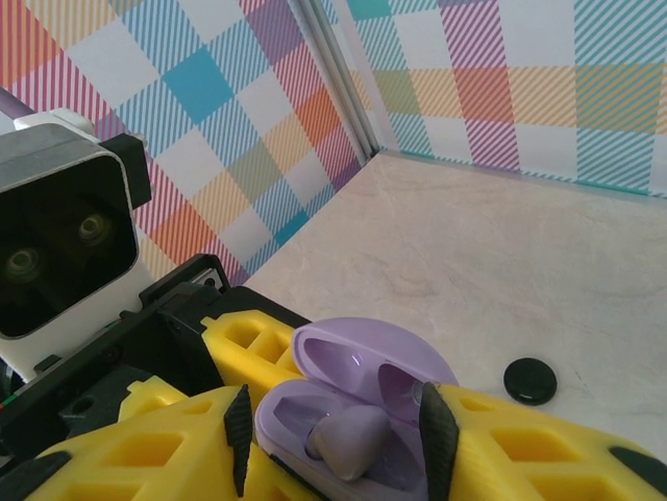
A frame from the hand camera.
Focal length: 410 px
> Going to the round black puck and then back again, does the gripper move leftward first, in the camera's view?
No.
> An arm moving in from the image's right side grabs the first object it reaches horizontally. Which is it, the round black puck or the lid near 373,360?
The round black puck.
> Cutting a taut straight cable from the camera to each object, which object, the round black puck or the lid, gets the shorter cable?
The lid.
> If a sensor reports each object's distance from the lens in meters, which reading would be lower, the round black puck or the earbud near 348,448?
The earbud.
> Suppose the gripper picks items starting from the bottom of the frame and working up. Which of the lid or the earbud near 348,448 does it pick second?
The lid.
